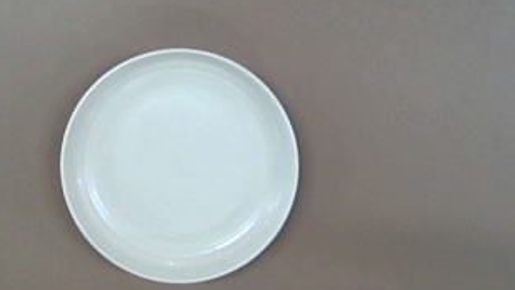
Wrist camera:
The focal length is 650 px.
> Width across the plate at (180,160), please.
Best guess: 19.9 centimetres.
